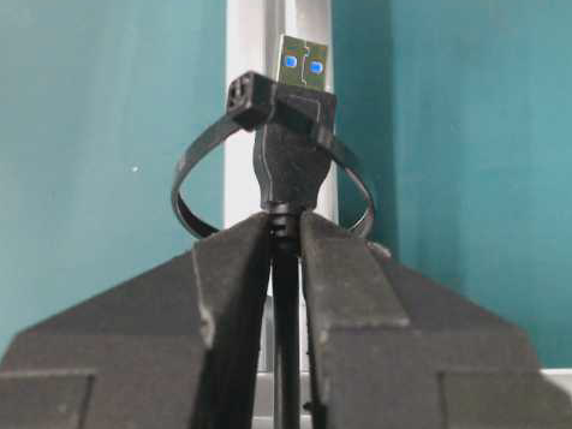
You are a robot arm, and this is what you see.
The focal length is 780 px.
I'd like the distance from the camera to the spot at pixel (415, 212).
23.1 cm.
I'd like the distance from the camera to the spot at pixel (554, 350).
21.7 cm.
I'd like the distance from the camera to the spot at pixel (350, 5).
25.6 cm.
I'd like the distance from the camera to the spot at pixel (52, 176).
23.3 cm.
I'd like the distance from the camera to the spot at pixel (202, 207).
23.0 cm.
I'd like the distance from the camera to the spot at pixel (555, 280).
22.4 cm.
